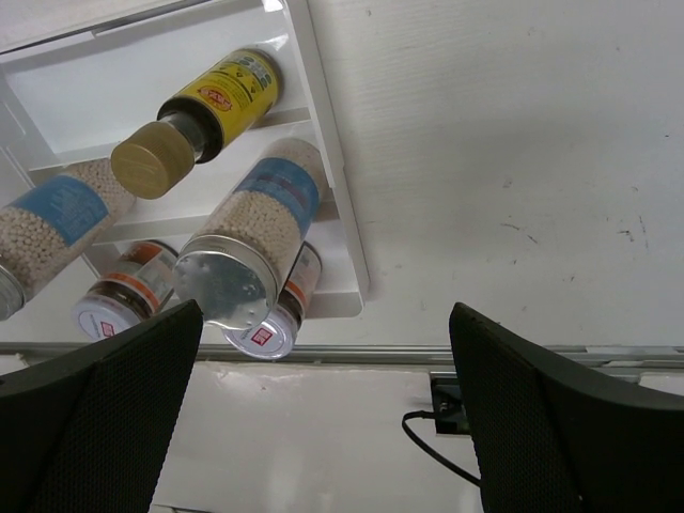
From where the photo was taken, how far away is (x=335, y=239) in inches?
14.89

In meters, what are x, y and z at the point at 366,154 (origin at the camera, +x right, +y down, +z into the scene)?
(0.019, -0.085, 0.327)

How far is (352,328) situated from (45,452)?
1.268ft

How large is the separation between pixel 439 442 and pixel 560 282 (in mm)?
292

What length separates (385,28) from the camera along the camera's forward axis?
0.890 ft

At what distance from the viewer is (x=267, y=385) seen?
0.542m

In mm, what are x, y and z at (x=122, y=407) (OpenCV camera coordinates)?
(-51, 34, 97)

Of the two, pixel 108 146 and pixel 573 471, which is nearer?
pixel 573 471

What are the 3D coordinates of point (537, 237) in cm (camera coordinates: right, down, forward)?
(15.9, -2.1, 34.0)

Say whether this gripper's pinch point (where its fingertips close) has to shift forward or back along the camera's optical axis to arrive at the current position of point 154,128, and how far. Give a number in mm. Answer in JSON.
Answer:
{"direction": "forward", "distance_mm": 42}

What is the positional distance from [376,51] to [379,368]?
0.329 m

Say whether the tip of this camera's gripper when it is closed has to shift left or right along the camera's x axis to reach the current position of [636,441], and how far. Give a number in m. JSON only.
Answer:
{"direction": "right", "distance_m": 0.045}

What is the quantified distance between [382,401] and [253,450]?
0.272 m

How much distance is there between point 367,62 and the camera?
11.26 inches

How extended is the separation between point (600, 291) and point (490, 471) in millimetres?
313

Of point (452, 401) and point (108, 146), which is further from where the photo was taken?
point (452, 401)

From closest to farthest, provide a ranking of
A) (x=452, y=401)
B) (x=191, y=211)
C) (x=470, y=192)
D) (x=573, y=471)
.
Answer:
1. (x=573, y=471)
2. (x=470, y=192)
3. (x=191, y=211)
4. (x=452, y=401)

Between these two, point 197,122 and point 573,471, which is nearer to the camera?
point 573,471

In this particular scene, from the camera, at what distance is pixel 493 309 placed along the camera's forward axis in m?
0.395

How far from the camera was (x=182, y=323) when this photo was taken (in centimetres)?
13.2

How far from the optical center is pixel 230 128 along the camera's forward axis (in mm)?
231

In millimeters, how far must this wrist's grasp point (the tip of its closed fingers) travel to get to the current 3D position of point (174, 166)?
101

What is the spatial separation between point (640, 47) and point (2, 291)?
0.427 m

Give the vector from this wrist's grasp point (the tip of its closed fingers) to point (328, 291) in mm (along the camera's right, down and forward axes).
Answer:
(-7, 12, 268)

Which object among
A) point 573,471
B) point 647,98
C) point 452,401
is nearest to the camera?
point 573,471

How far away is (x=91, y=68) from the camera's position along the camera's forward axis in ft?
1.057

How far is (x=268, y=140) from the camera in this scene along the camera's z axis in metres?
0.332
